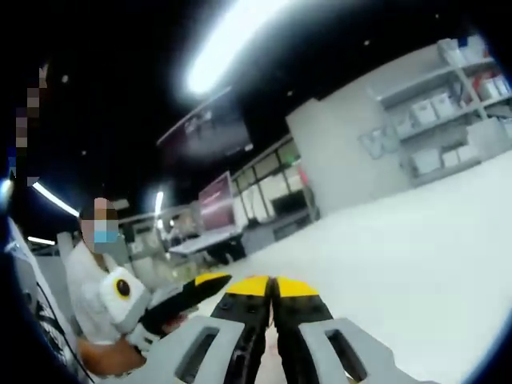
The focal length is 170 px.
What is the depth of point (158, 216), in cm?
405.3
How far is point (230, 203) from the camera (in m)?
0.685
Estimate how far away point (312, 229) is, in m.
0.922
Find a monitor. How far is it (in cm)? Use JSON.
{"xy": [216, 198], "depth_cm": 77.1}
